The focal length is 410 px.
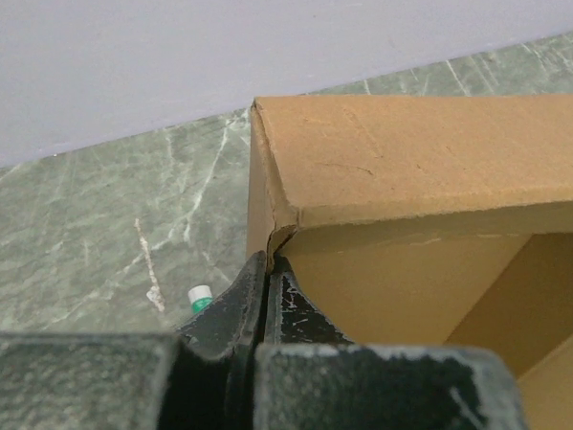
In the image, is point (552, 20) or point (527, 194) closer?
point (527, 194)

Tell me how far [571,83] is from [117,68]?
64.6 centimetres

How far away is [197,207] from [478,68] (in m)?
0.480

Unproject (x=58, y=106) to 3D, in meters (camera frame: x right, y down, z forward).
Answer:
(-0.237, -0.112, 0.427)

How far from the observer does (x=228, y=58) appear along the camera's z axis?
469mm

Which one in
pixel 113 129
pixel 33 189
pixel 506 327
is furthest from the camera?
pixel 113 129

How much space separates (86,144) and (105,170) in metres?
0.046

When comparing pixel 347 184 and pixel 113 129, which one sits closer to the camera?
pixel 347 184

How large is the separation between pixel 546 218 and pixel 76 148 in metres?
0.464

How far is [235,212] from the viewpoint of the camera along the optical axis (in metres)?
0.436

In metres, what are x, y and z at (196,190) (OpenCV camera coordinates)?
(-0.097, -0.027, 0.447)

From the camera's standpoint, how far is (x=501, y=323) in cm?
25.4

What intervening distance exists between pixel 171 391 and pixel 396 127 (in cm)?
13.5

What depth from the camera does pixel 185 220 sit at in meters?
0.424

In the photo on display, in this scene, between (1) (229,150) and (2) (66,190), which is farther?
(1) (229,150)

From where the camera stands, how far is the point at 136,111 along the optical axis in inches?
18.47

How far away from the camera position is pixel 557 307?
0.224 metres

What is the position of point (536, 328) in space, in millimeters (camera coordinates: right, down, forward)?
(146, 66, 238)

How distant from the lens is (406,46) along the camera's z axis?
577mm

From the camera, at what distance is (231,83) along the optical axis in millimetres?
498

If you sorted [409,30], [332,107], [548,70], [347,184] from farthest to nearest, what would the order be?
1. [548,70]
2. [409,30]
3. [332,107]
4. [347,184]

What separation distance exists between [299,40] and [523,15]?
395 millimetres

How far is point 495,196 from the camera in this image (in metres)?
0.130
